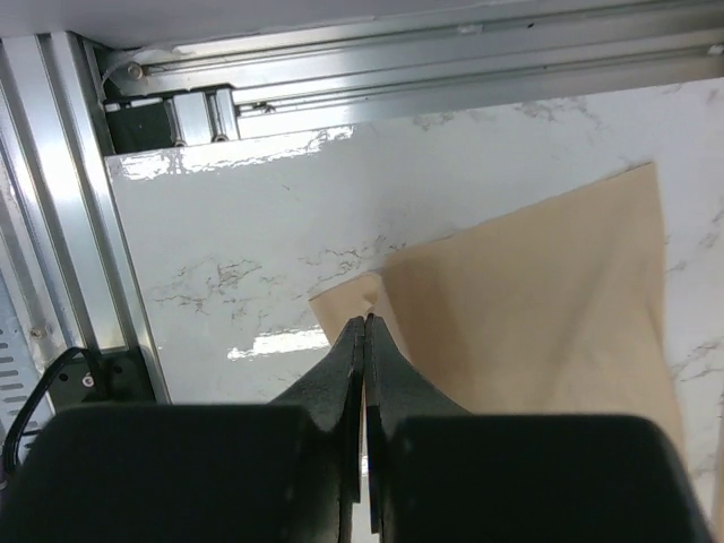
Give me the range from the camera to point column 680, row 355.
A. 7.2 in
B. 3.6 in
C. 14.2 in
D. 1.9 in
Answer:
C.
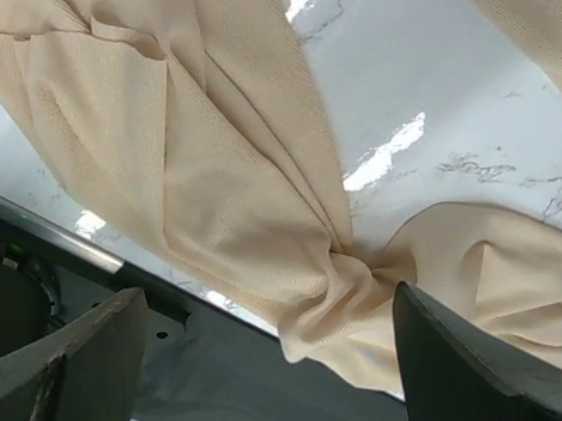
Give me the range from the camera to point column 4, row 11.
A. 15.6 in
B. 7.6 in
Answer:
B.
